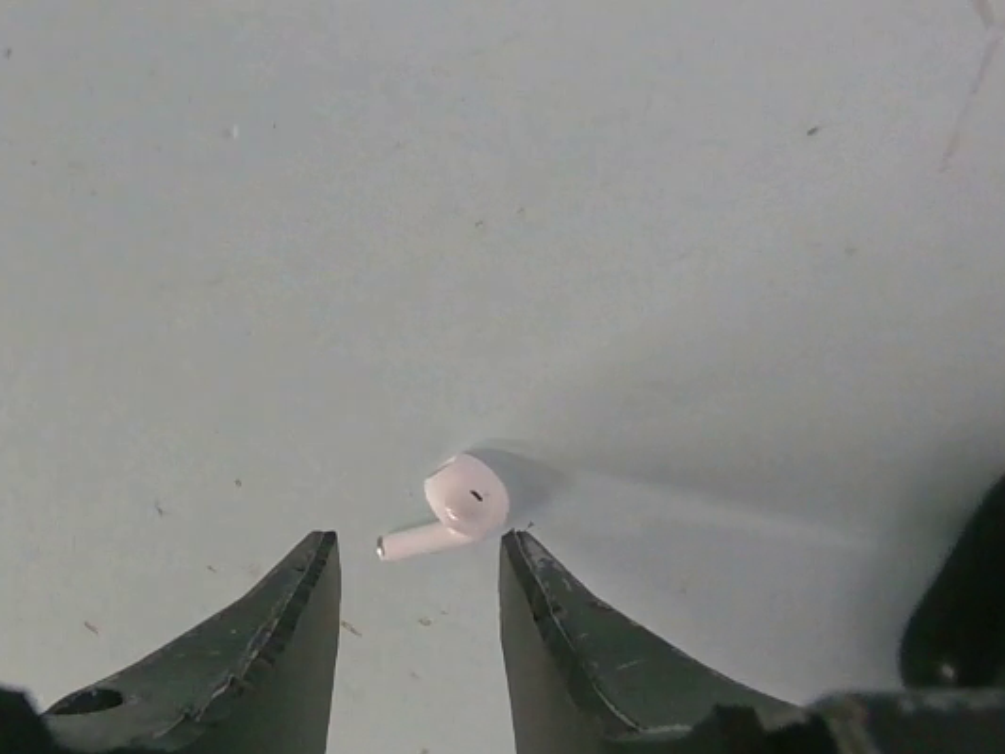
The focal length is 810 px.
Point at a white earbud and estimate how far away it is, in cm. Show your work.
Position in the image: (466, 498)
Edges: (424, 487), (454, 546)
Apparent span = √((454 - 424)² + (546 - 487)²) = 66 px
Actual span ≈ 1.5 cm
Distance = focal length · actual span / apparent span = 810 · 1.5 / 66 = 18.4 cm
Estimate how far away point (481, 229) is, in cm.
16.4
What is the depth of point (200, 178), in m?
0.166
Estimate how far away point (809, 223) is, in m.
0.159
